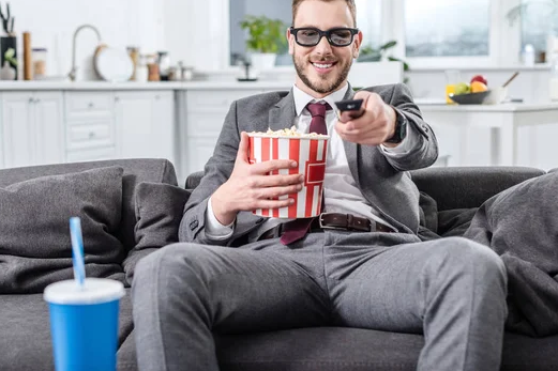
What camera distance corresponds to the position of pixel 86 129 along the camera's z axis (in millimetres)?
4956

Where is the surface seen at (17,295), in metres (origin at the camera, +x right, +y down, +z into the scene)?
(-0.65, 0.27, 2.12)

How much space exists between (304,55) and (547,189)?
2.08 ft

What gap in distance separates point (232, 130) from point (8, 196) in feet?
1.96

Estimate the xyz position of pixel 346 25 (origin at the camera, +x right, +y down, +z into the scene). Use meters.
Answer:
(0.16, -0.38, 2.01)

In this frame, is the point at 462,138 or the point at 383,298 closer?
the point at 383,298

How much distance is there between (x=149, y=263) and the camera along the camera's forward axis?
5.09 ft

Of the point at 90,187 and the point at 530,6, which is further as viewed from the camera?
the point at 530,6

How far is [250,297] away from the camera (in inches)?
65.2

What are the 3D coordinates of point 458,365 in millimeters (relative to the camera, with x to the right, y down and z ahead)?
(296, 296, 1398)

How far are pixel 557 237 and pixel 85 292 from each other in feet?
3.57

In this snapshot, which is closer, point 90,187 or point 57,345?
point 57,345

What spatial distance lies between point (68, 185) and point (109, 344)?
109 centimetres

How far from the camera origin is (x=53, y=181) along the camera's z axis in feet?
7.26

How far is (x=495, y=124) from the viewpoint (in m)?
3.69

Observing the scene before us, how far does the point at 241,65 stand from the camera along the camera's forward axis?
625cm

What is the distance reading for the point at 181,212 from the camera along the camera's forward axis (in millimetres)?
2252

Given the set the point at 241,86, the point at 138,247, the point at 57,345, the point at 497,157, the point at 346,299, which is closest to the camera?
the point at 57,345

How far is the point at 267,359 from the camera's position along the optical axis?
1619 millimetres

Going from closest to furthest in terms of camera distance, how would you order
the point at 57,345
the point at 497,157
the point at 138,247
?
1. the point at 57,345
2. the point at 138,247
3. the point at 497,157

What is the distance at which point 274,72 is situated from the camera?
643 centimetres

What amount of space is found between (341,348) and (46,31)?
410 cm

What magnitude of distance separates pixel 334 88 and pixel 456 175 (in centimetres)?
53
